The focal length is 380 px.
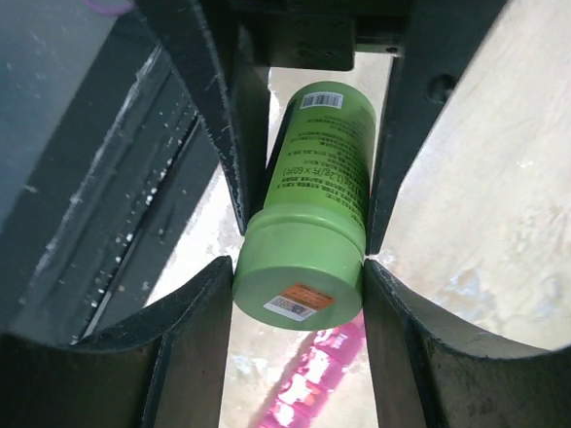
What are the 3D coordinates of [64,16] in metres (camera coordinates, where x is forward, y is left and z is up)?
(0.374, 0.210, 0.189)

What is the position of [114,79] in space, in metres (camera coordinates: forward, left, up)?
(0.370, 0.162, 0.128)

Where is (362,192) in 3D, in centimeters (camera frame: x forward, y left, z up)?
(15.8, -3.2, 0.9)

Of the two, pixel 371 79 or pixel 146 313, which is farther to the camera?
pixel 371 79

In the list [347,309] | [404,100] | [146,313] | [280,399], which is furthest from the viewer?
[280,399]

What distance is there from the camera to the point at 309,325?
0.151 m

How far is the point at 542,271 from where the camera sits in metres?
0.356

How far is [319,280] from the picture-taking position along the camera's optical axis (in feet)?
0.427

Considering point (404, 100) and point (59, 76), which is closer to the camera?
point (404, 100)

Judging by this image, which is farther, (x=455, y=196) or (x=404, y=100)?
(x=455, y=196)

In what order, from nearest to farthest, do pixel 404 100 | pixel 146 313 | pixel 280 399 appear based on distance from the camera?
pixel 146 313 → pixel 404 100 → pixel 280 399

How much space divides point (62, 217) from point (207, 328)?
12.90 inches

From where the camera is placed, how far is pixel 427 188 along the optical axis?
1.192ft

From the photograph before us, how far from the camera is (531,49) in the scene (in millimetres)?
365

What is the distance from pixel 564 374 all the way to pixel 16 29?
1.577ft

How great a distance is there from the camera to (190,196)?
1.221ft

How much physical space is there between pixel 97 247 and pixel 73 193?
56 mm

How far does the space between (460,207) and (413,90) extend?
0.285 metres

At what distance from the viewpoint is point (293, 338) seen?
36.2cm

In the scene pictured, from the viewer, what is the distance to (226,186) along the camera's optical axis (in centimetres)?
37.1

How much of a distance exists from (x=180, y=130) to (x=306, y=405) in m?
0.281

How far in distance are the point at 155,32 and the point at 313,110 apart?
0.264 ft

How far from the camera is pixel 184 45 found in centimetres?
11.4
